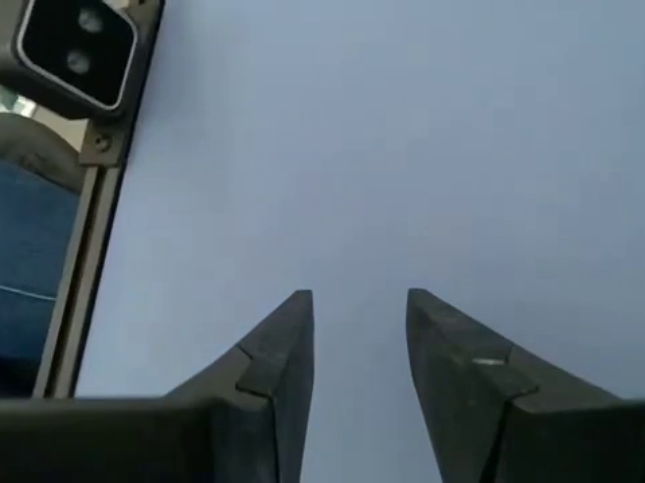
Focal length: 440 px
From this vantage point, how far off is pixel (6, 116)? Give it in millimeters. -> 581 mm
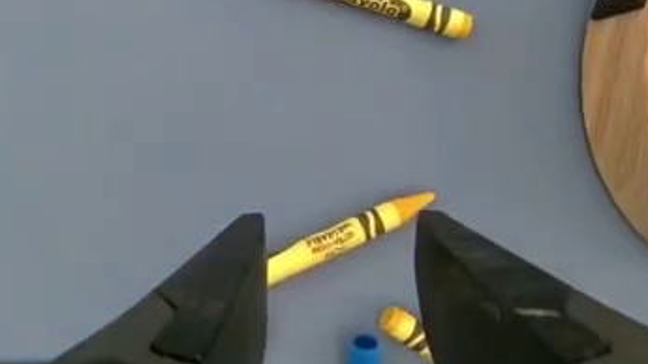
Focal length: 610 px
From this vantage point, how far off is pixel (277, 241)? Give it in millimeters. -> 190 mm
